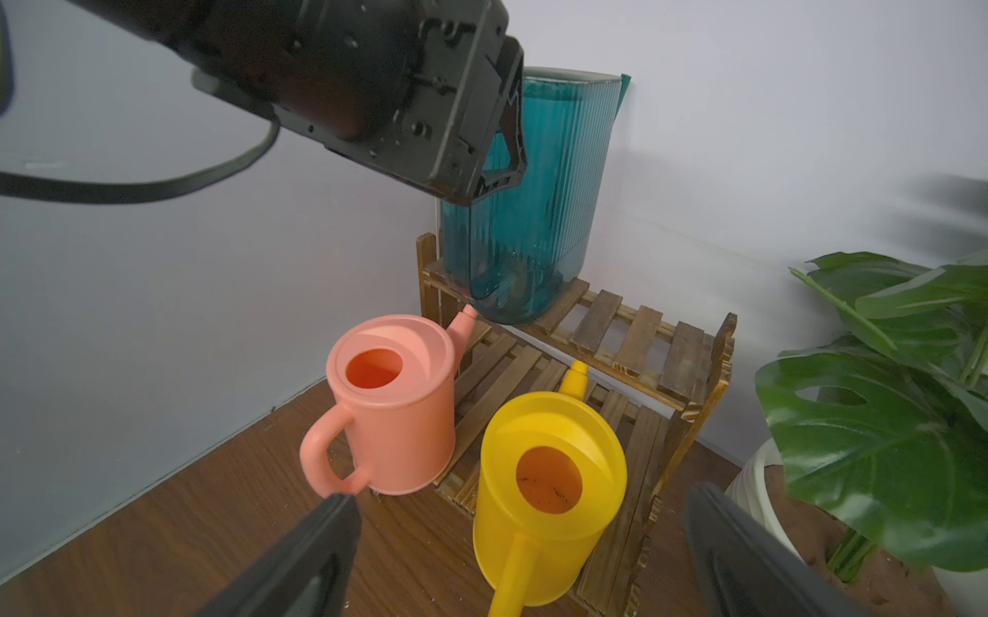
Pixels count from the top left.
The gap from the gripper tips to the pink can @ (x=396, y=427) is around 19.2 cm.
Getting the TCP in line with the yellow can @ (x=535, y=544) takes 1.4 cm to the right and 10.4 cm down.
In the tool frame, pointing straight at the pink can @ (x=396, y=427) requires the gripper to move down.
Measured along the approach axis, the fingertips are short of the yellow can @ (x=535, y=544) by 5.3 cm.
